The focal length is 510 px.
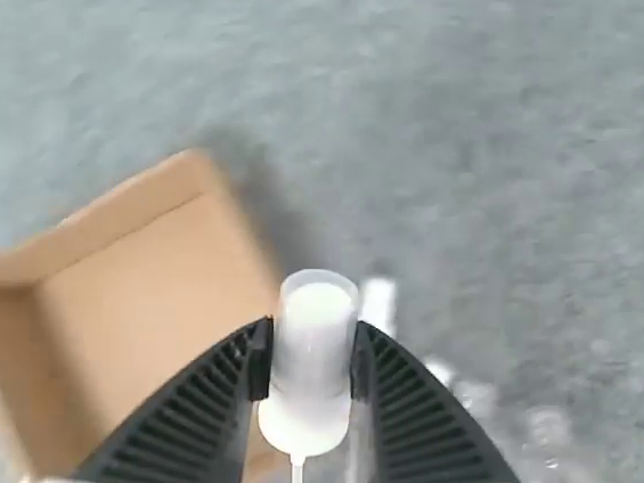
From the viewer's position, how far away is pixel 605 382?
0.828 ft

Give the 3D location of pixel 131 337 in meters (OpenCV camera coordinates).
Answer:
(-0.112, 0.057, 0.304)

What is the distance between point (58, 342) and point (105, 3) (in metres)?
0.214

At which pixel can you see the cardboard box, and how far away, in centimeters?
(105,318), 30.8 centimeters

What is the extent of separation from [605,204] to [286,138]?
0.572ft

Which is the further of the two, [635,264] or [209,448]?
[635,264]

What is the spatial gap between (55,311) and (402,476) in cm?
29.2

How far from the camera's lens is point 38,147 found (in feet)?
1.087

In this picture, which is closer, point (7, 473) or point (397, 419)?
point (397, 419)

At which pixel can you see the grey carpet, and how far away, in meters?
(504, 149), 0.274 meters

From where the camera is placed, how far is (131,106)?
0.322 m

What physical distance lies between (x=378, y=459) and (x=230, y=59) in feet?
0.909

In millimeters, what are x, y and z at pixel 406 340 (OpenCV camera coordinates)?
(45, 53, 272)

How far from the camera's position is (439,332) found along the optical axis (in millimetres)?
269

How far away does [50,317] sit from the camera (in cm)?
31.5

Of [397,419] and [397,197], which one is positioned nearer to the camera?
[397,419]

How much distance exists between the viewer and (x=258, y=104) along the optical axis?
0.305m

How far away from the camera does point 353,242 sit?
11.16 inches

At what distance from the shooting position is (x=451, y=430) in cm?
9.2
